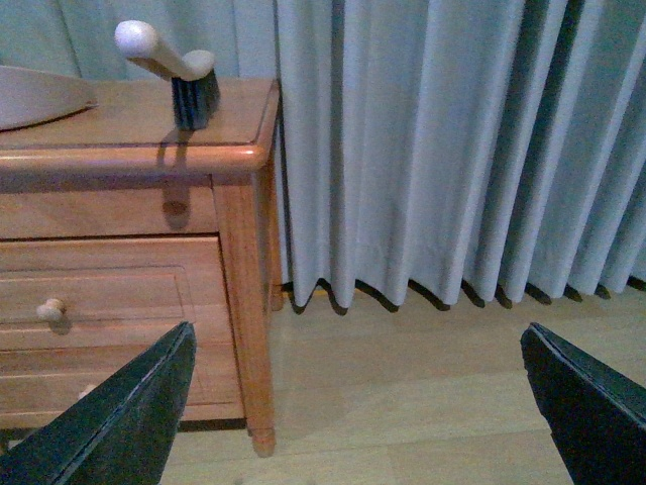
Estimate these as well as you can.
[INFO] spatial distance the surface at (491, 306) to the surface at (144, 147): 891 millimetres
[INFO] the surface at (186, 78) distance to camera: 385 millimetres
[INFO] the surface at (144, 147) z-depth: 366 millimetres
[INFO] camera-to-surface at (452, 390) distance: 781 millimetres
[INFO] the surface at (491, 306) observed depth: 998 millimetres
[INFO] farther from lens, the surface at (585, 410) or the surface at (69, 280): The surface at (69, 280)
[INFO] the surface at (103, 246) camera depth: 420 millimetres
